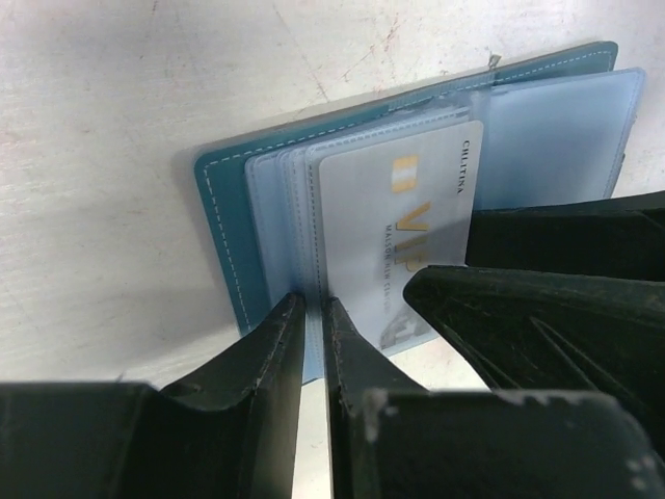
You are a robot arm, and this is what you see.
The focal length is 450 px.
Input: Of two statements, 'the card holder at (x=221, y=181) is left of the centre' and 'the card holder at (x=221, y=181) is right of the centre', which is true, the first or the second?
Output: the first
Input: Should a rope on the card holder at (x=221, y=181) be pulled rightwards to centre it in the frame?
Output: yes
